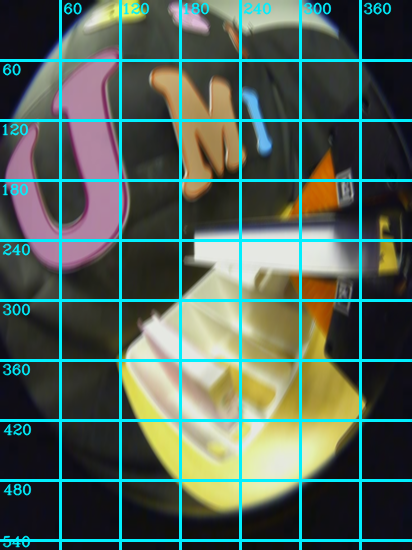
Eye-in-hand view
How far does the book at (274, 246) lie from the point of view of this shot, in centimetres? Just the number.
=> 12.0
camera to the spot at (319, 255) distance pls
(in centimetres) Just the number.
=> 9.4
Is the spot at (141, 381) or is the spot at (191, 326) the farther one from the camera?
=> spot at (191, 326)
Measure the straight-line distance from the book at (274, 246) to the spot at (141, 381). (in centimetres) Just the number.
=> 30.8
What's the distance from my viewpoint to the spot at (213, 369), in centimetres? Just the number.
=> 16.8
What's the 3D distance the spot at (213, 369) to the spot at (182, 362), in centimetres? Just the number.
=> 4.0
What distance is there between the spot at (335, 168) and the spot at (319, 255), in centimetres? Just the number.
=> 5.4
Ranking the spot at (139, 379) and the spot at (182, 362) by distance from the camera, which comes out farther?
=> spot at (139, 379)
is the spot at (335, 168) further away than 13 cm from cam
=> no
